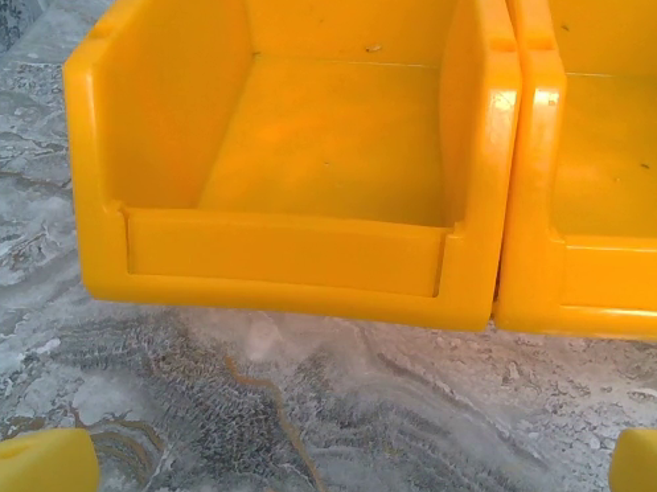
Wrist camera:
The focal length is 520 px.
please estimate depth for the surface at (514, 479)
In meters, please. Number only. 0.143
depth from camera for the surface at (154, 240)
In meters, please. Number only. 0.153
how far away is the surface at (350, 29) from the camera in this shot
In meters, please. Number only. 0.259
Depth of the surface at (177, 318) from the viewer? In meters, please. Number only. 0.183
